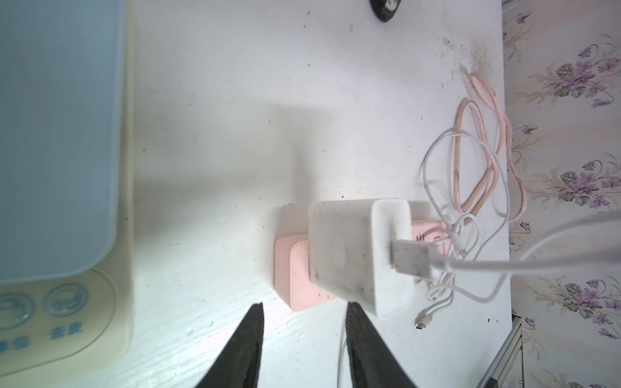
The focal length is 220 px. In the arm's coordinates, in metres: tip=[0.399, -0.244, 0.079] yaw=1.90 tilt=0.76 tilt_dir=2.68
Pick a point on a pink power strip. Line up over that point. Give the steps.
Pink power strip: pixel (288, 272)
Going straight down, the gripper lands at: (251, 271)
Error right in the picture: about 0.017 m
Error up in the picture: about 0.003 m
Picture right, in the arm's axes = (cos(yaw), sin(yaw)) = (cos(1.90), sin(1.90)) = (-0.323, 0.946)
Picture up, in the arm's axes = (-sin(yaw), cos(yaw)) = (-0.946, -0.323)
Move = error right * picture right + error up * picture up = 0.017 * (-0.323, 0.946) + 0.003 * (-0.946, -0.323) = (-0.008, 0.015) m
Goal = tip + move = (0.399, -0.244) + (-0.008, 0.015) = (0.391, -0.229) m
Distance to move = sqrt((-0.008)^2 + 0.015^2) = 0.017 m
Lined up before moving (within 0.02 m)? 0.017 < 0.02, so yes
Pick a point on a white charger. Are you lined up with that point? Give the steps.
White charger: pixel (349, 255)
Going straight down, the gripper lands at: (251, 271)
Error right in the picture: about 0.028 m
Error up in the picture: about 0.019 m
Picture right, in the arm's axes = (cos(yaw), sin(yaw)) = (cos(1.90), sin(1.90)) = (-0.323, 0.946)
Picture up, in the arm's axes = (-sin(yaw), cos(yaw)) = (-0.946, -0.323)
Move = error right * picture right + error up * picture up = 0.028 * (-0.323, 0.946) + 0.019 * (-0.946, -0.323) = (-0.027, 0.020) m
Goal = tip + move = (0.399, -0.244) + (-0.027, 0.020) = (0.372, -0.224) m
Distance to move = sqrt((-0.027)^2 + 0.020^2) = 0.034 m
Lined up (within 0.02 m)? 0.034 >= 0.02, so no
